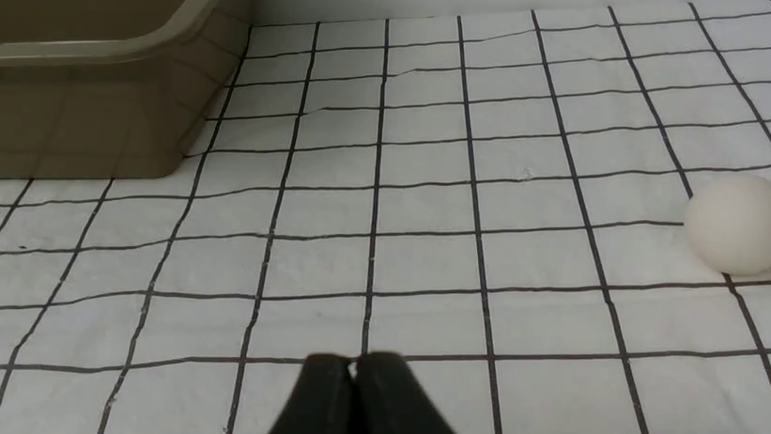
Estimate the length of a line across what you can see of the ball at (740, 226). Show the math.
True size ≈ 4.0 cm
Edge pixels: (740, 174), (740, 274)
Size in pixels = 274 - 174 = 100 px
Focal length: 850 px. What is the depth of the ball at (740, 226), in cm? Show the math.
Depth = focal length * true size / size in pixels = 850 * 4.0 / 100 = 34.0 cm
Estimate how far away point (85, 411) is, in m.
0.326
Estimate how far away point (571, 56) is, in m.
0.519
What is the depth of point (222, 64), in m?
0.517
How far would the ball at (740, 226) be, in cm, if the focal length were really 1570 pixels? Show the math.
Depth = focal length * true size / size in pixels = 1570 * 4.0 / 100 = 62.8 cm
